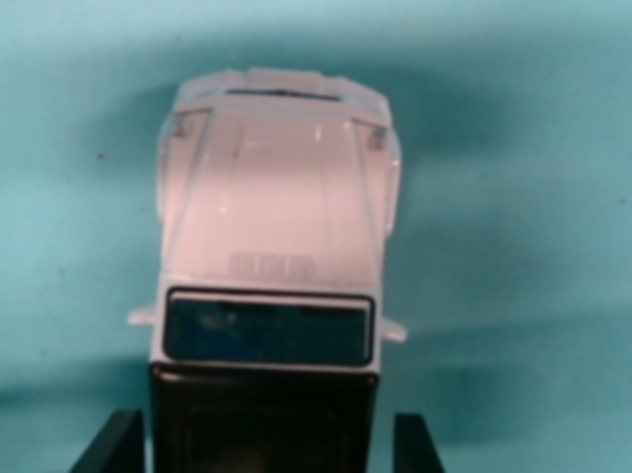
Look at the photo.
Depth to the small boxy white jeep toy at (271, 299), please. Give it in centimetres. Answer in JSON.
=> {"estimate_cm": 11.7}
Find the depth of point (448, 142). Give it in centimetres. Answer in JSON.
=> {"estimate_cm": 15.0}
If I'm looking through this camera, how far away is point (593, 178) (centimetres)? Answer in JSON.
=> {"estimate_cm": 15.4}
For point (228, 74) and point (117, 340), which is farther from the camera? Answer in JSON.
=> {"estimate": "point (117, 340)"}
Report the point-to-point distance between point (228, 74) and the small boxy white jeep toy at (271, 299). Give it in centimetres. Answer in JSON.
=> {"estimate_cm": 5.7}
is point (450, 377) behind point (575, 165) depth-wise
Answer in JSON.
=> {"estimate": true}
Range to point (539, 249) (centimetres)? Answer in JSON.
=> {"estimate_cm": 16.2}
